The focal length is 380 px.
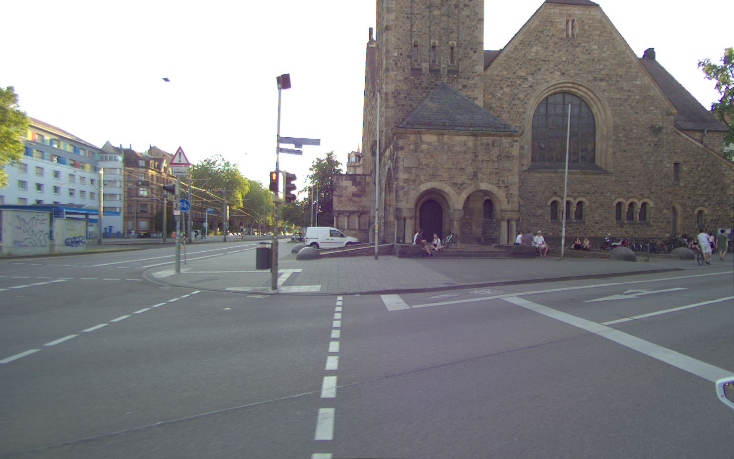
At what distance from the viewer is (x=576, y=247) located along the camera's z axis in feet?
69.9

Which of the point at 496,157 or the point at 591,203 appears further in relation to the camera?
the point at 591,203

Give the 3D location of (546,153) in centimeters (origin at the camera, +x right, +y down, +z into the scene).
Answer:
(1398, -597, 2980)

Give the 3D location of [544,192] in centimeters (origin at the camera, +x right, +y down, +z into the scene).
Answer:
(1345, -289, 2893)

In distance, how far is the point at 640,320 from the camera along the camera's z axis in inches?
254

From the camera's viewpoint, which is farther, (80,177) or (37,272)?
(80,177)

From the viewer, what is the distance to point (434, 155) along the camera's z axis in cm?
2081

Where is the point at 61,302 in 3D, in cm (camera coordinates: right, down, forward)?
(-629, 137, 767)

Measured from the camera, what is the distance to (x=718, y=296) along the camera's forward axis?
8.82 meters

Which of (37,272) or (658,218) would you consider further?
(658,218)

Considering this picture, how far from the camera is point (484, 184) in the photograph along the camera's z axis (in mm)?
21109

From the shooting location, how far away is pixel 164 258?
19014 mm

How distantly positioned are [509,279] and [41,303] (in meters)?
11.8

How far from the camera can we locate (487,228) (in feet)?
93.5

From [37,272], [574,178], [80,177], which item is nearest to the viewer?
[37,272]

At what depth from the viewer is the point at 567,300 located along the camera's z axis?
8492 mm

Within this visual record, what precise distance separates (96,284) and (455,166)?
16.9 m

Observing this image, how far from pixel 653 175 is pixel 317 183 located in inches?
1433

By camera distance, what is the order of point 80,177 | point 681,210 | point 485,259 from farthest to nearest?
point 80,177 → point 681,210 → point 485,259

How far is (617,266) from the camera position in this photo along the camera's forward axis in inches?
617

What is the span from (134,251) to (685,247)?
1356 inches

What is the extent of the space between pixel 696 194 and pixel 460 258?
26975 mm

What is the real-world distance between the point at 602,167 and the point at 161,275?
31.0m
